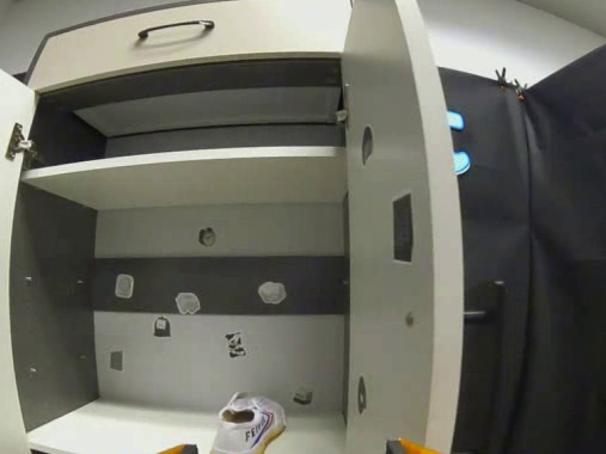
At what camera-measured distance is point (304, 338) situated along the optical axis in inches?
26.46

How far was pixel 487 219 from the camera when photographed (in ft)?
3.428

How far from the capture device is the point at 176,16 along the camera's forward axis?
1.569 feet

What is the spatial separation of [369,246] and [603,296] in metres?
0.840

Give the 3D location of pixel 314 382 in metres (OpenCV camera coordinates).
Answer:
(0.024, 0.325, 0.652)

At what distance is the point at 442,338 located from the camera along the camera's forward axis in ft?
0.523

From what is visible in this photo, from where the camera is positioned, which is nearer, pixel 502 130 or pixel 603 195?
pixel 603 195

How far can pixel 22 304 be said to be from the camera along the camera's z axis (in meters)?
0.441

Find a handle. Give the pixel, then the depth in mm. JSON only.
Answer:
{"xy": [173, 29], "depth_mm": 471}

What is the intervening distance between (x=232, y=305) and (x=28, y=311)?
36.7 centimetres

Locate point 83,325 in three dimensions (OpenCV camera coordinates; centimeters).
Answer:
(-42.2, 20.2, 62.2)

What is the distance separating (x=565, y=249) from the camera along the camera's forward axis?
2.977 ft

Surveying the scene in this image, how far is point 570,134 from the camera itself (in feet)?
3.013

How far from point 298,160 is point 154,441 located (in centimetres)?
49.1

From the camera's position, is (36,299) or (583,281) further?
(583,281)

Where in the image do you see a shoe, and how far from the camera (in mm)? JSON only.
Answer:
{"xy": [245, 431], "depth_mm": 409}

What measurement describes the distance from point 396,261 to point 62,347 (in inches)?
23.72

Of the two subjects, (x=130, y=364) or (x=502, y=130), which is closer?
(x=130, y=364)

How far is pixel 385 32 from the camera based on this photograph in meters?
0.240
